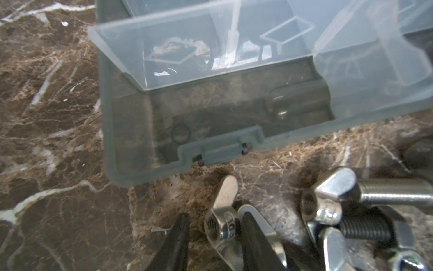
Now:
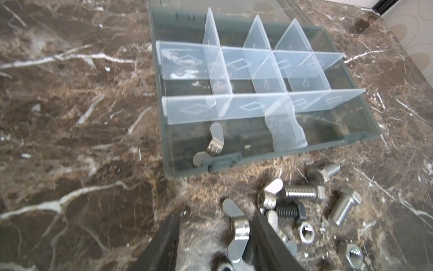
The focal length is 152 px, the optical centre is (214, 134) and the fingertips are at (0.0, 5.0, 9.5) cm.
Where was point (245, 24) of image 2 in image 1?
out of view
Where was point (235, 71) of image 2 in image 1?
out of view
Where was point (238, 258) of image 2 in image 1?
out of view
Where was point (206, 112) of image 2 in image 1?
[199, 59]
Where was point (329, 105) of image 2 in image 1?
out of view
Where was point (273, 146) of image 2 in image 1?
[332, 109]
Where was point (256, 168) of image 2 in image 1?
[297, 150]
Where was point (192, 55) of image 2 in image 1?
out of view
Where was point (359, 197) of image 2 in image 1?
out of view
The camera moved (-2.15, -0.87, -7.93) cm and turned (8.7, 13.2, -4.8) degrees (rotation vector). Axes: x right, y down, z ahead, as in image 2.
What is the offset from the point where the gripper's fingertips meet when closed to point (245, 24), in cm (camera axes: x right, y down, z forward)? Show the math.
Match in image 1: out of view, so can't triangulate
Depth ~ 22.9 cm
Right of the camera ~ 4.6 cm
Down from the camera ~ -15.5 cm
Offset = (right, down, depth) - fingertips = (4.6, -15.5, 22.9) - (0.0, 5.0, 9.5) = (4.6, -20.5, 13.4) cm
Between the fingers? no
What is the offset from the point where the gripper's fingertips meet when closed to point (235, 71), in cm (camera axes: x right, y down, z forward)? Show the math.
Match in image 1: out of view, so can't triangulate
Depth ~ 22.1 cm
Right of the camera ~ 3.0 cm
Down from the camera ~ -8.7 cm
Offset = (right, down, depth) - fingertips = (3.0, -8.7, 22.1) - (0.0, 5.0, 9.5) = (3.0, -13.7, 12.6) cm
Between the fingers? no
